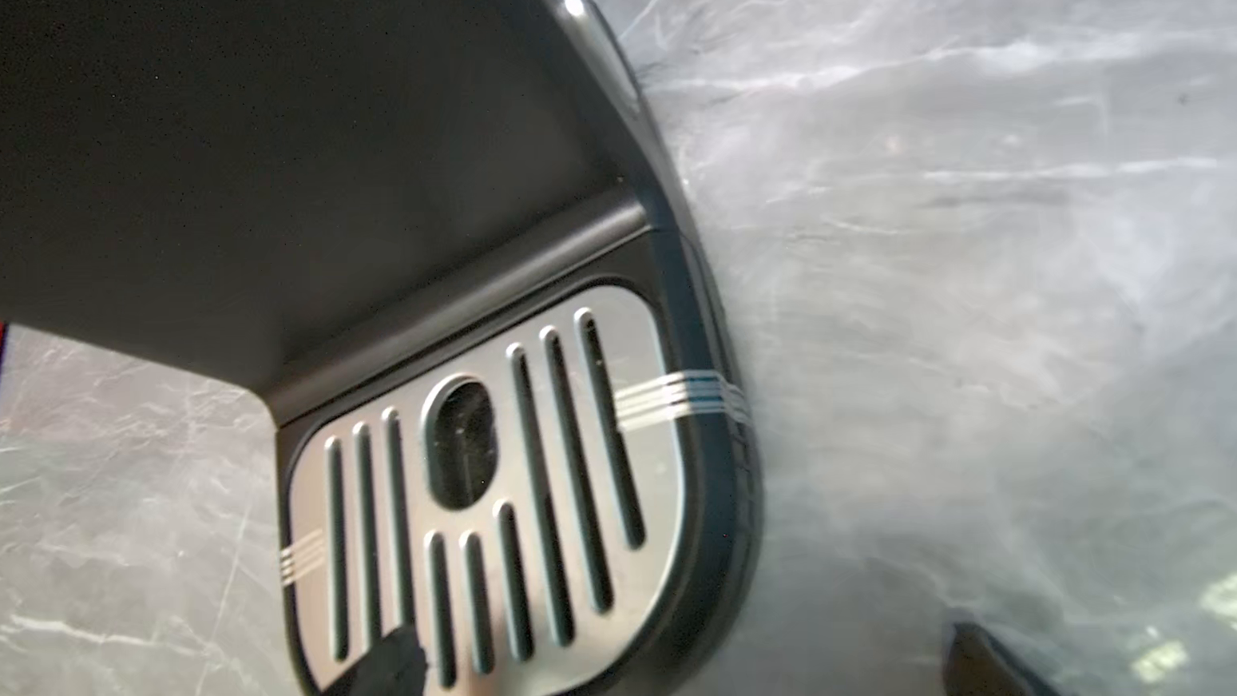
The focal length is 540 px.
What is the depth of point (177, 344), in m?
0.121
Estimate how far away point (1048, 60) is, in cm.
12.3
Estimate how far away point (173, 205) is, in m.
0.096
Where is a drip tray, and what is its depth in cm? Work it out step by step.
Pixel: (489, 500)
Endpoints: (296, 635), (744, 404)
Apparent size = sqrt((744 - 296)**2 + (635 - 404)**2) = 504 px
True size ~ 11.0 cm
Distance from the camera = focal length * true size / apparent size = 540 * 11.0 / 504 = 11.8 cm
